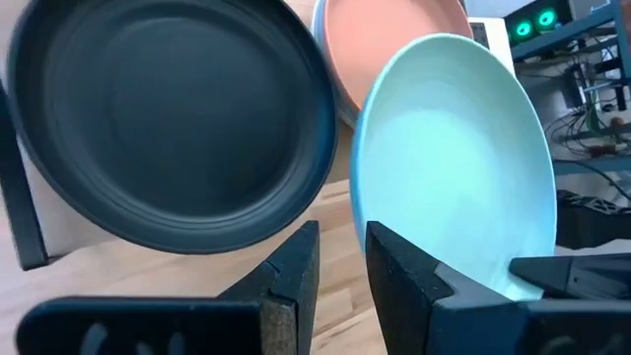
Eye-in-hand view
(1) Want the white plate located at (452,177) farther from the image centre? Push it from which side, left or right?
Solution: Left.
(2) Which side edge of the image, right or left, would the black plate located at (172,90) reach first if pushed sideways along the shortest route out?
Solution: Left.
